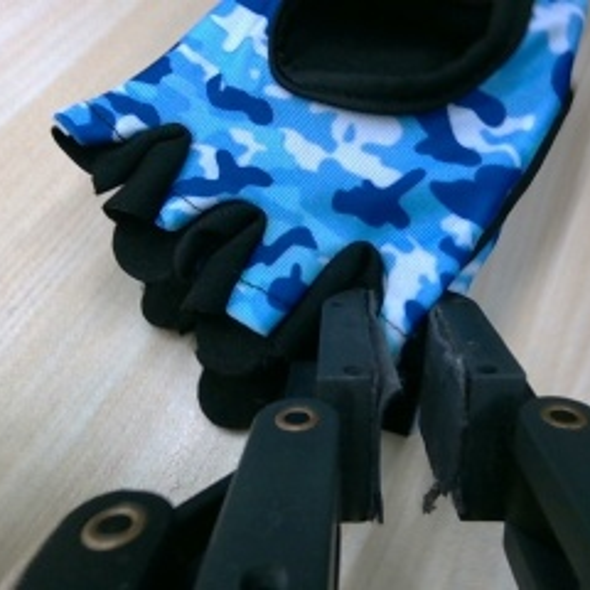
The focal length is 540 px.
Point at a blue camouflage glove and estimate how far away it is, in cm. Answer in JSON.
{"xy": [320, 146], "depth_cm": 9.5}
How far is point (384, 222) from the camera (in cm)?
9.2
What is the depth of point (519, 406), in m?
0.071
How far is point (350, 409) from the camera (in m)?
0.070
